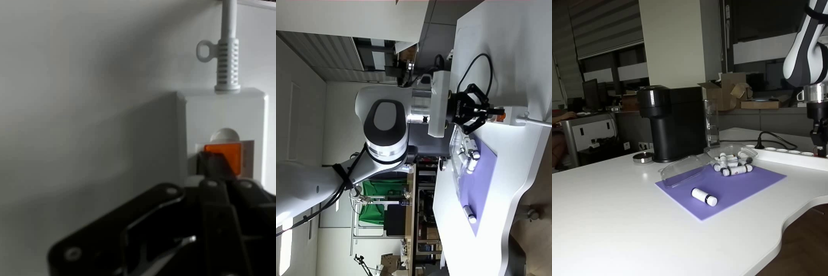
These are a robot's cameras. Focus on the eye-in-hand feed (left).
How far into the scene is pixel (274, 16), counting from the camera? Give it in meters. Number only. 0.181
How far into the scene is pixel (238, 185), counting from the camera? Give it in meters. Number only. 0.124
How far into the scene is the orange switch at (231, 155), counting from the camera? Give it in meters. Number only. 0.167
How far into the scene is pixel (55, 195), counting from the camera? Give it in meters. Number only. 0.224
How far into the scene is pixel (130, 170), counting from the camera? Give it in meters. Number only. 0.215
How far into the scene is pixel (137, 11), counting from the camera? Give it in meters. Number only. 0.186
